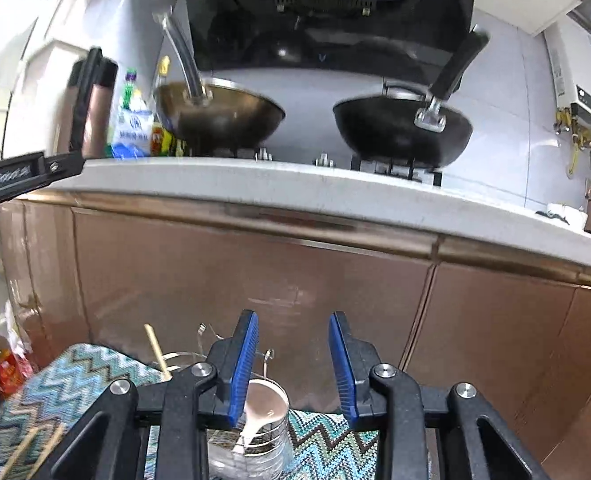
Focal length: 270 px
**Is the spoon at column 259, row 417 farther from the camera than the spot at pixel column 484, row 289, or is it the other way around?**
spot at pixel column 484, row 289

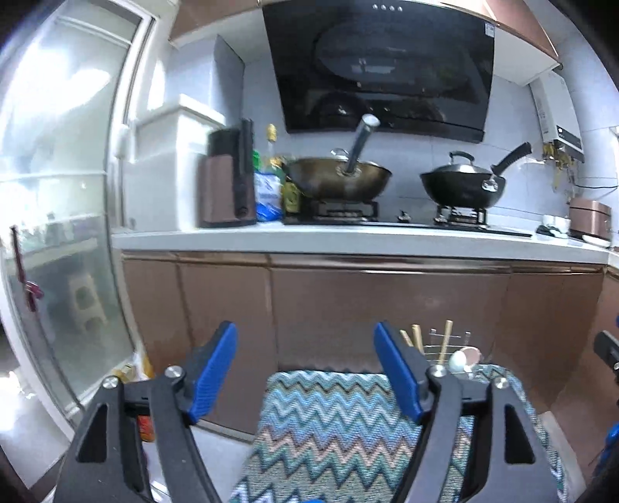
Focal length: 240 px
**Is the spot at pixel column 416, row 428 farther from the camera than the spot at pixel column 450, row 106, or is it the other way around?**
spot at pixel column 450, row 106

